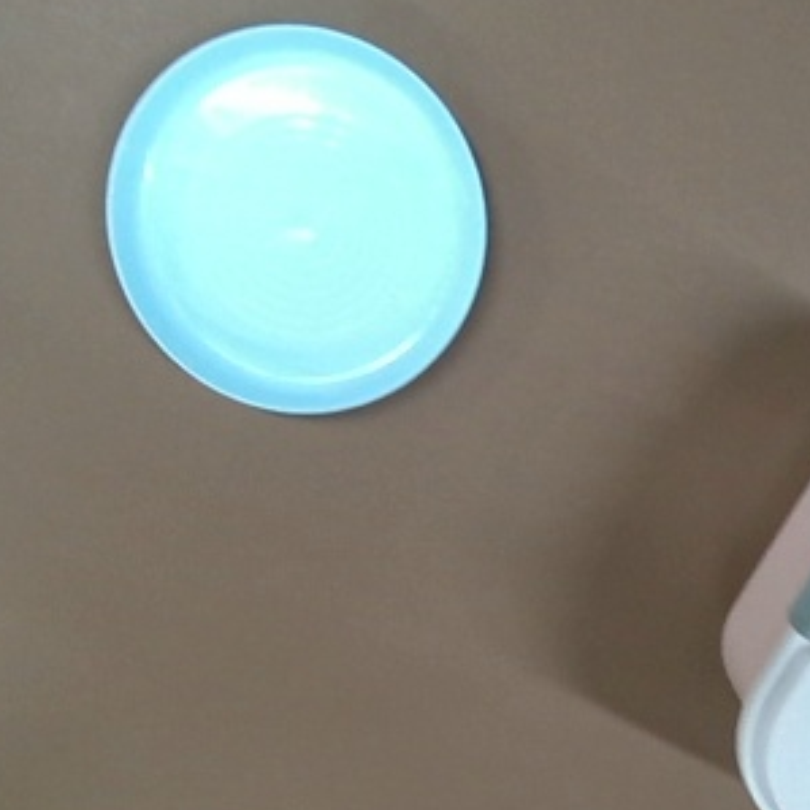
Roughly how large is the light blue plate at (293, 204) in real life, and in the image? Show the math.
True size ≈ 18.6 cm
Opposite edges: (158, 79), (434, 355)
Size in the image = sqrt((434 - 158)^2 + (355 - 79)^2) = 390 px
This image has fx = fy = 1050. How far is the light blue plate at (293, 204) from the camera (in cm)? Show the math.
Depth = focal length * true size / size in the image = 1050 * 18.6 / 390 = 50.1 cm
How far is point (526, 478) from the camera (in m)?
0.581
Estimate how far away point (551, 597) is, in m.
0.600
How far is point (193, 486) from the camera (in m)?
0.567
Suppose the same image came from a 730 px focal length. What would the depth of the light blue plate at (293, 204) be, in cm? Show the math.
Depth = focal length * true size / size in the image = 730 * 18.6 / 390 = 34.8 cm
